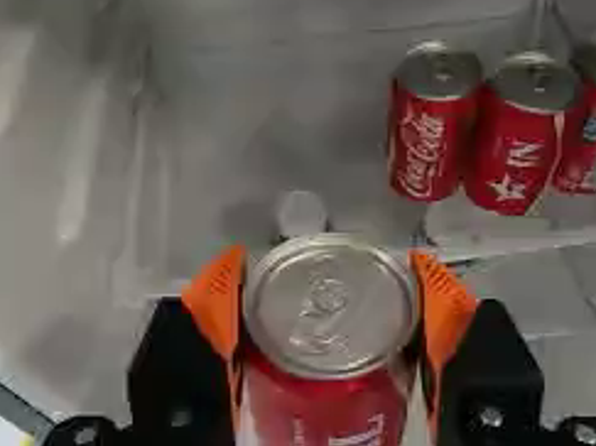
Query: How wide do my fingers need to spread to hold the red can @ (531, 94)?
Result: 4.7 cm.
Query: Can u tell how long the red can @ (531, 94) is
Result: 10.7 cm.
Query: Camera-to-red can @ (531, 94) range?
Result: 34.1 cm.
